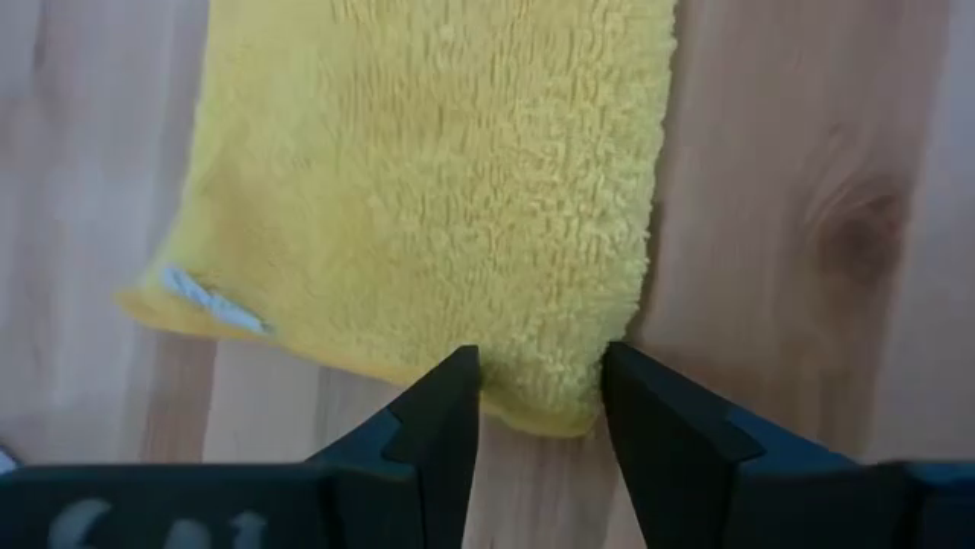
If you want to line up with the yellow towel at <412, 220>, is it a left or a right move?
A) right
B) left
B
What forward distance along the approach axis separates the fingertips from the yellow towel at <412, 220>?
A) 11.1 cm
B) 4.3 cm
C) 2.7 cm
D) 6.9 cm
C
